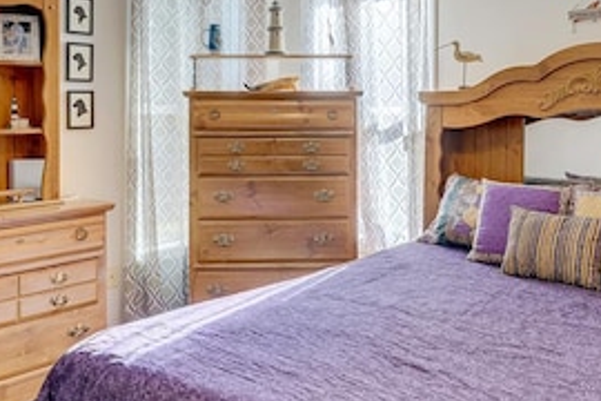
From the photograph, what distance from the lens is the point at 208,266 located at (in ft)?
11.3

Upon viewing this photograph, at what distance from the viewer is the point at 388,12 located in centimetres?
375

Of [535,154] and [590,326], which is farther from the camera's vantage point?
[535,154]

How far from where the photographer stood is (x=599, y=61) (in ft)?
9.40

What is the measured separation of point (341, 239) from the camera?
3471 mm

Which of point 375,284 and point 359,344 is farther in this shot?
point 375,284

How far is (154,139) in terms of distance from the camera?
3727 mm

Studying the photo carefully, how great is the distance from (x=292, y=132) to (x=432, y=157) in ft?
2.47

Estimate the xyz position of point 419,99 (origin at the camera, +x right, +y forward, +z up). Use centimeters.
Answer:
(64, 343, 56)

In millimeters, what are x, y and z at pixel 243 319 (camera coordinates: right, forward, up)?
(-175, 2034, -356)

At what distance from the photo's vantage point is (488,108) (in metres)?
3.20

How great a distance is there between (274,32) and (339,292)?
70.2 inches

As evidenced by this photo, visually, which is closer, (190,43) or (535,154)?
(535,154)

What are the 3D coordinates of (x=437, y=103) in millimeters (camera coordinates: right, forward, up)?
(719, 3351, 520)

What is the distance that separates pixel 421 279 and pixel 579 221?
0.65 meters

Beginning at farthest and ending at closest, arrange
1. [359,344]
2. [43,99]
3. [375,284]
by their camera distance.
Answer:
[43,99] > [375,284] > [359,344]

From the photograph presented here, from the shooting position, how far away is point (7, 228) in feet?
9.18

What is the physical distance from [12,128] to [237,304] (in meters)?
1.61

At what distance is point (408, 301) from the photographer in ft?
7.36

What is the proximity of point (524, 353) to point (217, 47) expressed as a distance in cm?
252

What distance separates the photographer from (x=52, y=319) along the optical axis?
3.01 meters

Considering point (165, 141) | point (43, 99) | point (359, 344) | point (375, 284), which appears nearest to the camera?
point (359, 344)

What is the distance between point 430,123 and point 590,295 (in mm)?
1339
